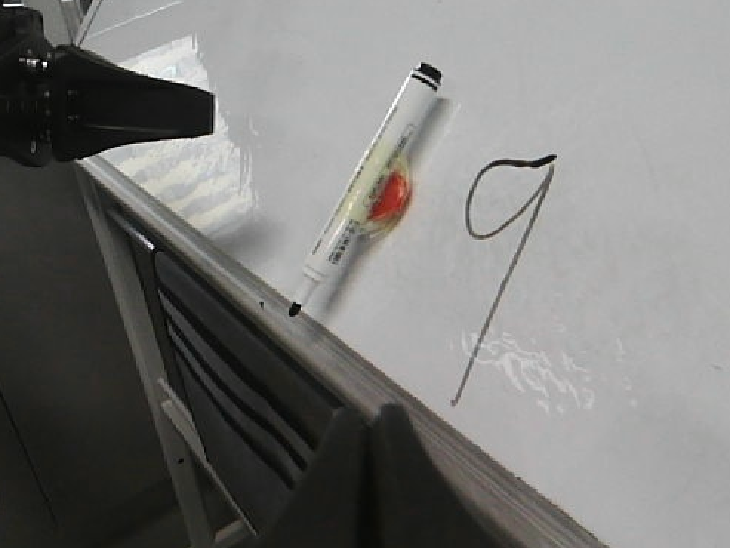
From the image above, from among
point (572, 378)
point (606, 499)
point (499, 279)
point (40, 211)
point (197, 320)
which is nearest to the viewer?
point (606, 499)

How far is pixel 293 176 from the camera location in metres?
0.432

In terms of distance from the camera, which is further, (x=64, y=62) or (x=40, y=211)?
(x=40, y=211)

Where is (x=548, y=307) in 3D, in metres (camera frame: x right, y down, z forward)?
(0.072, 0.013, 0.283)

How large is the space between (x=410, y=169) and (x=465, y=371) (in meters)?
0.112

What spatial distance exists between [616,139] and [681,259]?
58 mm

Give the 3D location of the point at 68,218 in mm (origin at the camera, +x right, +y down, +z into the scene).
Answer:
(-425, -80, 1046)

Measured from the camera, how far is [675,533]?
22.7 centimetres

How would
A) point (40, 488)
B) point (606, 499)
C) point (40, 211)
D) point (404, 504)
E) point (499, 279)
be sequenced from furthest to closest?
point (40, 488), point (40, 211), point (499, 279), point (606, 499), point (404, 504)

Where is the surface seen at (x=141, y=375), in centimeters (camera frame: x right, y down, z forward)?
(-33.5, 15.2, 109.2)

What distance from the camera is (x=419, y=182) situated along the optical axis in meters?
0.354

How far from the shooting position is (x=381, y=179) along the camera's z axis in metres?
0.347

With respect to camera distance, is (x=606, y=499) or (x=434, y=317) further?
(x=434, y=317)

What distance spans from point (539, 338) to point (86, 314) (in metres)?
0.971

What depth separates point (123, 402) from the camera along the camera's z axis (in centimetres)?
120.2

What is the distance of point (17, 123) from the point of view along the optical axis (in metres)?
0.325

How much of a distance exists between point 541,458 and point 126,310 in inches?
33.41

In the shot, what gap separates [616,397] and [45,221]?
95.2 centimetres

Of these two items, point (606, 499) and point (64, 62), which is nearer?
point (606, 499)

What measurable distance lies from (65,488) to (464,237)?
3.535ft

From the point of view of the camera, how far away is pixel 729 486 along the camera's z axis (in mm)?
220

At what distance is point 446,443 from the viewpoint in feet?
0.963

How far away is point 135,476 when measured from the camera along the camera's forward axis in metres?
1.260
